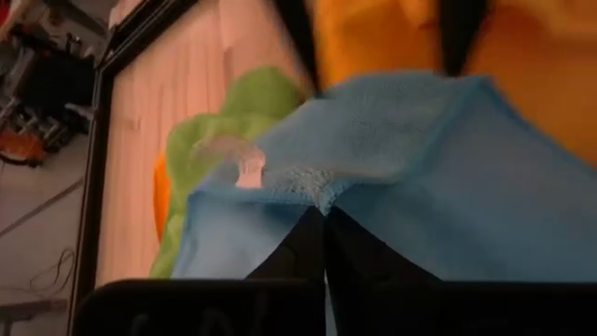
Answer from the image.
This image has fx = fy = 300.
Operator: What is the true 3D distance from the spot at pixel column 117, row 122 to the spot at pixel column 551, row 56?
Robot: 49.9 centimeters.
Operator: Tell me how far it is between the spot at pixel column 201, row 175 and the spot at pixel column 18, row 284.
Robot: 323.1 centimeters.
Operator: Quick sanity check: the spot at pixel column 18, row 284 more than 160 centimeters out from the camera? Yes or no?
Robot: Yes.
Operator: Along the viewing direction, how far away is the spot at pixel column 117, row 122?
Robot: 44.8 centimeters.
